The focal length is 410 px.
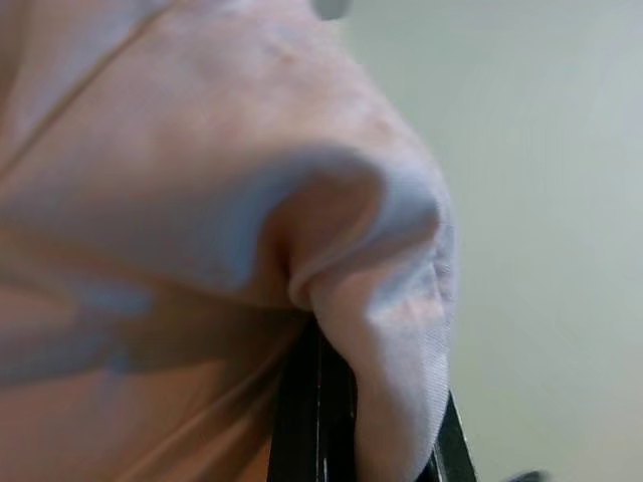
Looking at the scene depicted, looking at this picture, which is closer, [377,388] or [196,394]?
[377,388]

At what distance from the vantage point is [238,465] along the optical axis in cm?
8.1

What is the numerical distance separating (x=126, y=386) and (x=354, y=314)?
51mm

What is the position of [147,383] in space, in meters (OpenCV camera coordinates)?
(-0.036, 0.029, 0.082)

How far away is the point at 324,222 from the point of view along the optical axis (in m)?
0.066

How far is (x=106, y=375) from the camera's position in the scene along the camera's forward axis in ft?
0.263

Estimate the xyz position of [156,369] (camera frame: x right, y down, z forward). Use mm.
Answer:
(-34, 26, 83)

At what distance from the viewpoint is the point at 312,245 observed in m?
0.066

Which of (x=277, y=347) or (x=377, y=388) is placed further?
(x=277, y=347)

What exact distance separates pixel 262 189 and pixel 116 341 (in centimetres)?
4.4

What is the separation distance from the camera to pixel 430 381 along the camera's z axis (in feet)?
0.205

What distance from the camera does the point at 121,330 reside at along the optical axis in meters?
0.079

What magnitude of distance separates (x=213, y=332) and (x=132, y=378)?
18 mm

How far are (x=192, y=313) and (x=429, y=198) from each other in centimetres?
5.0

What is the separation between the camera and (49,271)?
7.2 centimetres

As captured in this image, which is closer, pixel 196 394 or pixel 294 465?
pixel 294 465

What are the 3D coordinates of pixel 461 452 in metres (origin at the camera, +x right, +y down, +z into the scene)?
(0.021, 0.033, 0.063)

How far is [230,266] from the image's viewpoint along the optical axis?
0.071m

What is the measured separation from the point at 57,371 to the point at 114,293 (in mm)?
19

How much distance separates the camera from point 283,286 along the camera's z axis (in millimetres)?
77
